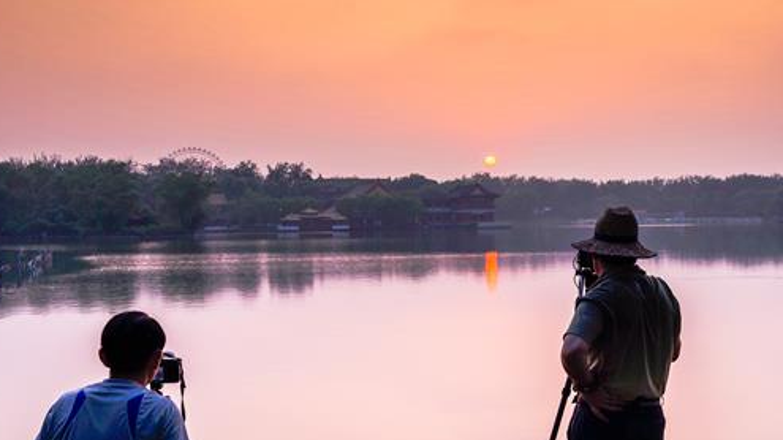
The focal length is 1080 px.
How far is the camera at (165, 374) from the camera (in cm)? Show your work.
Endpoints: (162, 352), (162, 389)
Real size ≈ 11.4 cm
Size in the image = 389 - 352 = 37 px
Depth = focal length · real size / size in the image = 1080 · 11.4 / 37 = 332.8 cm
